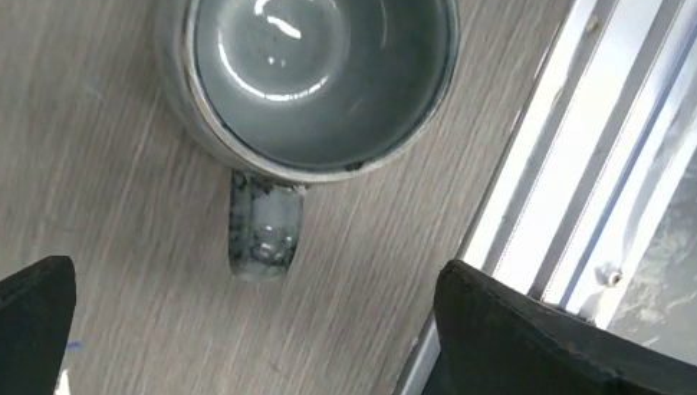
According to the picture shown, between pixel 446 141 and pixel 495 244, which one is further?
pixel 495 244

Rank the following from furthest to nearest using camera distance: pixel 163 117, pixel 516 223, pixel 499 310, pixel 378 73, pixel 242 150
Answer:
pixel 516 223, pixel 163 117, pixel 378 73, pixel 242 150, pixel 499 310

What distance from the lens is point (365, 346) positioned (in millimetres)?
304

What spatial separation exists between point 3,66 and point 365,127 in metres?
0.144

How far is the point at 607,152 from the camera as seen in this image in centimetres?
30.9

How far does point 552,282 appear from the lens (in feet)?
1.049

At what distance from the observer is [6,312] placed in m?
0.104

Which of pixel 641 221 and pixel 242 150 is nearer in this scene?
pixel 242 150

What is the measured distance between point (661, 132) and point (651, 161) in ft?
0.046

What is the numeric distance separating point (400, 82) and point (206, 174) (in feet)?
0.315

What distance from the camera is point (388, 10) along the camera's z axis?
0.220 m

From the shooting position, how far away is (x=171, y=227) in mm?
263

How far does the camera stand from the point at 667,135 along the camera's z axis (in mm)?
312

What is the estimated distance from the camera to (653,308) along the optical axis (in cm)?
33.7

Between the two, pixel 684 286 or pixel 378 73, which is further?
pixel 684 286

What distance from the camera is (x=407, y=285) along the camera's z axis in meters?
0.301

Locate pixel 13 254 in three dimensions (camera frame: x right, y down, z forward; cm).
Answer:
(-14.2, 2.5, 24.7)

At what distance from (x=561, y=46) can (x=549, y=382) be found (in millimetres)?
225

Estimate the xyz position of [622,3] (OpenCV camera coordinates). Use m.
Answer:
(0.120, -0.086, 0.292)

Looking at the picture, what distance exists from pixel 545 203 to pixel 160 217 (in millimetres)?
179

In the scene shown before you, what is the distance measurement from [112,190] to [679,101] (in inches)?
10.26

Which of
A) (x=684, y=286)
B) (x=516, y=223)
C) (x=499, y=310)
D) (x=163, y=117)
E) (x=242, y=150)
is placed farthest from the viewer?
(x=684, y=286)

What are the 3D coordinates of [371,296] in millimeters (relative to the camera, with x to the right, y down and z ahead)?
(10, 47, 297)
